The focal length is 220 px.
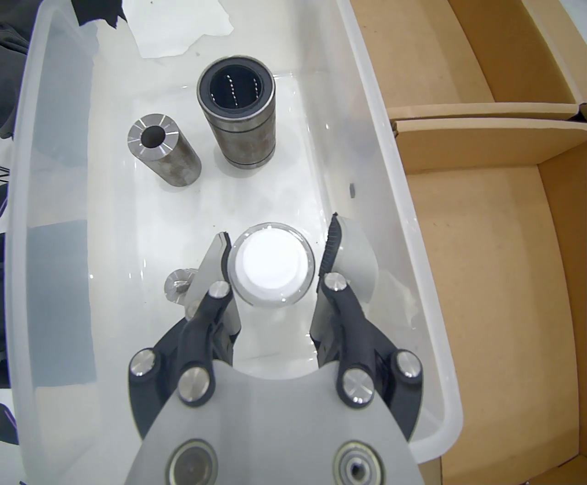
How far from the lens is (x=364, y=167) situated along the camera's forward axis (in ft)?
0.415

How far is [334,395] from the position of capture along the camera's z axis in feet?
0.183

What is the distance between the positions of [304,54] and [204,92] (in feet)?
0.394

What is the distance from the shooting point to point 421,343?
9.8cm

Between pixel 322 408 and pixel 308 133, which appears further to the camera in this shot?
pixel 308 133

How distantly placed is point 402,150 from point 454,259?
113 mm

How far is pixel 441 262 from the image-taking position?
7.53 inches

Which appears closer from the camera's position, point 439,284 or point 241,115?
point 241,115

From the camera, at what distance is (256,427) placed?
0.163 feet

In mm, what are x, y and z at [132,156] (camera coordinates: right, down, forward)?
(-147, -73, 206)

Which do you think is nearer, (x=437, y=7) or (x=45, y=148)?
(x=45, y=148)

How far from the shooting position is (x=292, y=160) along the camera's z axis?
20.9 centimetres

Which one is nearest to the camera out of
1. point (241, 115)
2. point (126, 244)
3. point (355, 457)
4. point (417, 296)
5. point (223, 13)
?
point (355, 457)

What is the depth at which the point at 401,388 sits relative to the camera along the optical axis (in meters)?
0.061

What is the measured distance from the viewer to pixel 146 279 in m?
0.189

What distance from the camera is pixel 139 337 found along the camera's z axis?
18.2 centimetres

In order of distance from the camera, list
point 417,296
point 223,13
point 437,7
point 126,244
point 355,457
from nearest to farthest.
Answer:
1. point 355,457
2. point 417,296
3. point 223,13
4. point 126,244
5. point 437,7

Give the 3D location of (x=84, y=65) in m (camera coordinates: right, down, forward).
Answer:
(-0.162, -0.135, 0.161)

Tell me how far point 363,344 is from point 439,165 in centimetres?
19.4

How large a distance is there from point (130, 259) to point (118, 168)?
89 mm

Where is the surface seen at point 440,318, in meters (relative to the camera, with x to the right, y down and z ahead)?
(0.069, 0.038, 0.093)

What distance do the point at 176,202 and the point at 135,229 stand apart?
44 millimetres

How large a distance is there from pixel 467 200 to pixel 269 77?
20.9 cm
